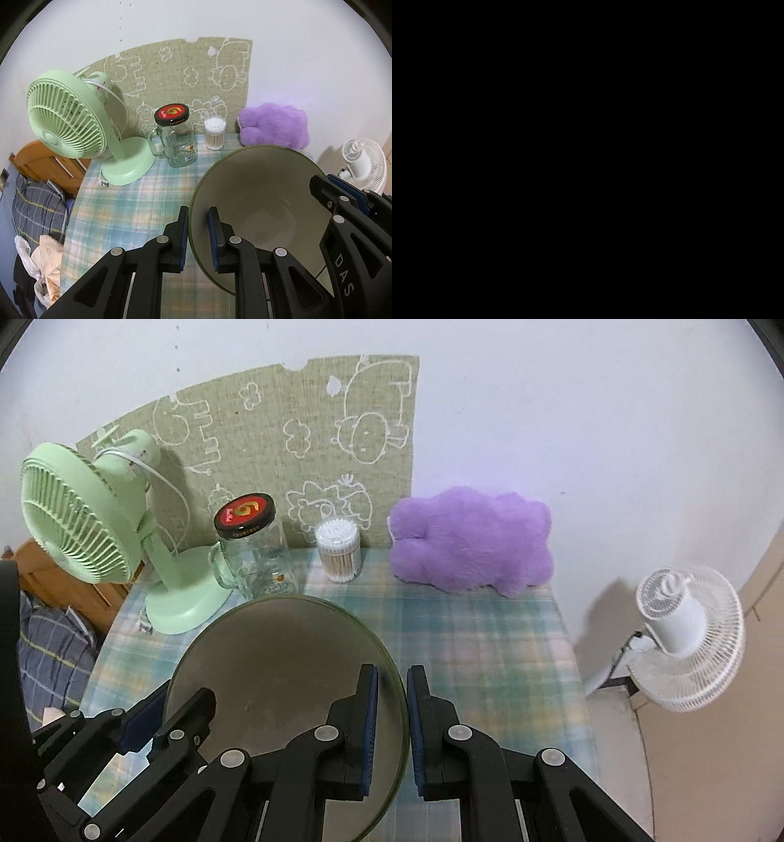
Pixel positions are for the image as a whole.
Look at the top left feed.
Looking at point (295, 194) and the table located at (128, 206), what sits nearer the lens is point (295, 194).
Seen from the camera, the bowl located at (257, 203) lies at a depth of 5 inches.
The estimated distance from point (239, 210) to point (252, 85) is 14 inches.
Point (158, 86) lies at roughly 13 inches from the camera.
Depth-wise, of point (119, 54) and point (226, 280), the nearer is point (226, 280).
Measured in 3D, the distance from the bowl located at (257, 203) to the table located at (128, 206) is 12 inches.
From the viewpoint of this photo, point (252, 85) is 13 inches away.
